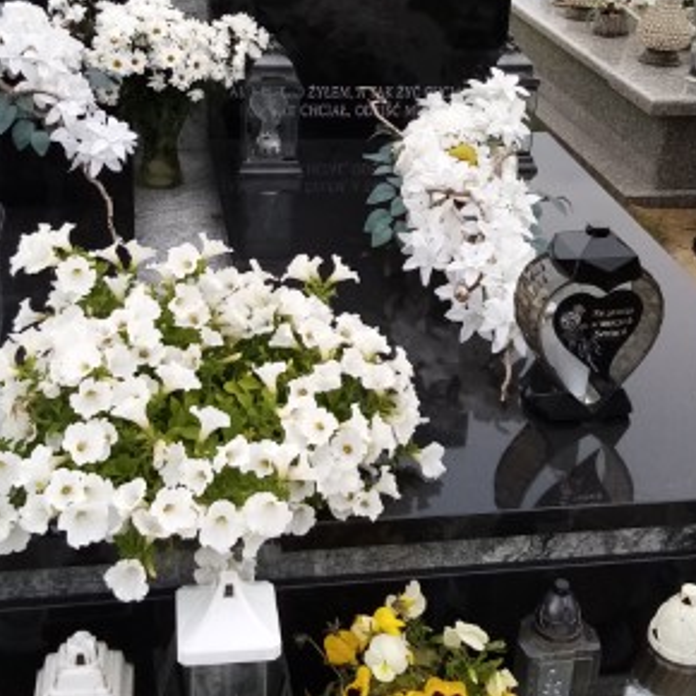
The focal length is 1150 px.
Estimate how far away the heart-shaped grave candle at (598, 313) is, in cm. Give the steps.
Edges: (587, 225), (585, 422)
Physical size ~ 31.4 cm
Apparent size = sqrt((587 - 585)**2 + (422 - 225)**2) = 197 px
Distance from the camera = focal length * physical size / apparent size = 1150 * 31.4 / 197 = 183.3 cm
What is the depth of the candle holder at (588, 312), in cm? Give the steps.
Edges: (587, 225), (586, 422)
Physical size ~ 31.5 cm
Apparent size = sqrt((587 - 586)**2 + (422 - 225)**2) = 197 px
Distance from the camera = focal length * physical size / apparent size = 1150 * 31.5 / 197 = 183.9 cm
